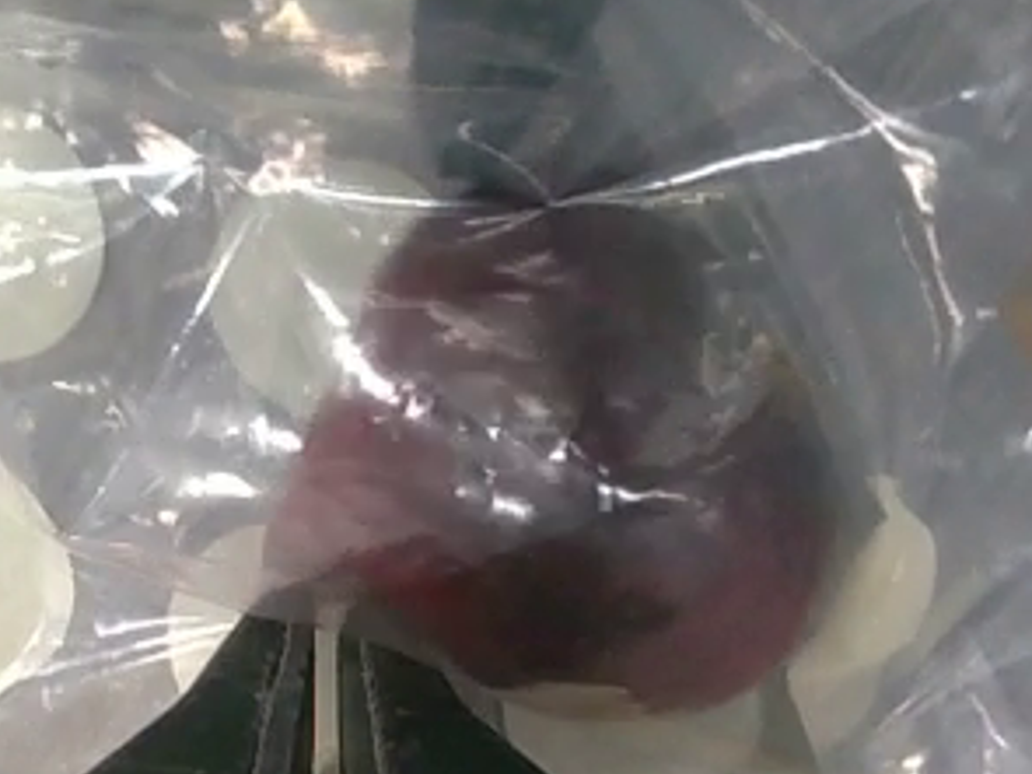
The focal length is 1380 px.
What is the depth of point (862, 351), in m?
0.14
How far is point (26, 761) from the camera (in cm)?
16.9
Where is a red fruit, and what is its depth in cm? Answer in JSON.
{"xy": [564, 467], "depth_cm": 13.1}
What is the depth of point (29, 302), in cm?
15.5
